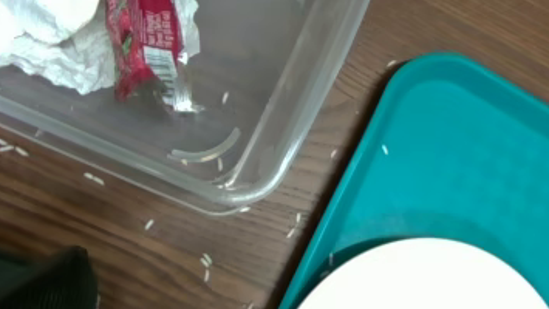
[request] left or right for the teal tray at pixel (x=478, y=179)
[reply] Right.
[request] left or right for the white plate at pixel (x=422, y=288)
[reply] Right.
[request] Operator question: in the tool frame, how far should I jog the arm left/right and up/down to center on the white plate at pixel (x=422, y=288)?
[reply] Right 50 mm, down 153 mm.
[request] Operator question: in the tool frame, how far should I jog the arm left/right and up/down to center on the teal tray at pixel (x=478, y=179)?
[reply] Right 92 mm, down 120 mm.
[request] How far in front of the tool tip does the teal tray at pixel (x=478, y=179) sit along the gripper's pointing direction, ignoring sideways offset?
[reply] 199 mm.
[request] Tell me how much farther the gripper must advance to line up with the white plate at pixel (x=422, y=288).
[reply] 140 mm.
